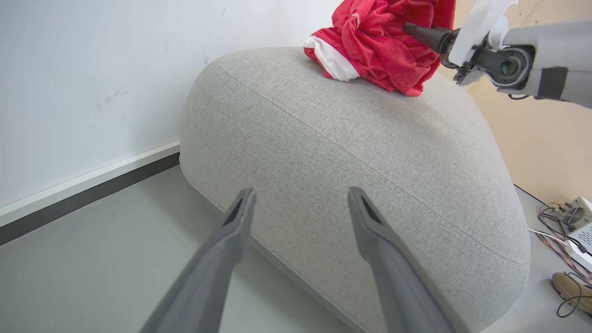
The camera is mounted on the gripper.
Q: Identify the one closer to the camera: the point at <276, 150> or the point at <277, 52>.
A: The point at <276, 150>.
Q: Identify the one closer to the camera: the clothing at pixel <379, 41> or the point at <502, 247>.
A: The point at <502, 247>.
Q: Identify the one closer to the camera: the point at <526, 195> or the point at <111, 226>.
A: The point at <111, 226>.
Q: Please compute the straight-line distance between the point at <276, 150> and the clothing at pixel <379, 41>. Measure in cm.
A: Approximately 22.9 cm.
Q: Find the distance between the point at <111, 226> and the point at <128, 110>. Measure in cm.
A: Approximately 22.5 cm.
